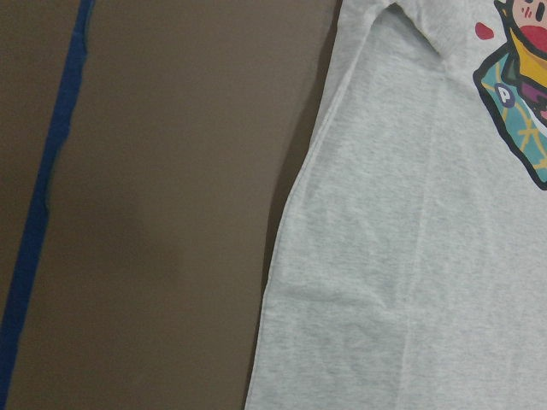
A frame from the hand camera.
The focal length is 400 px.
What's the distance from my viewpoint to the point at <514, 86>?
0.359 m.

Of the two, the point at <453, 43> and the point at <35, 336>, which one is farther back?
The point at <453, 43>.

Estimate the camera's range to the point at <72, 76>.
0.217 m.

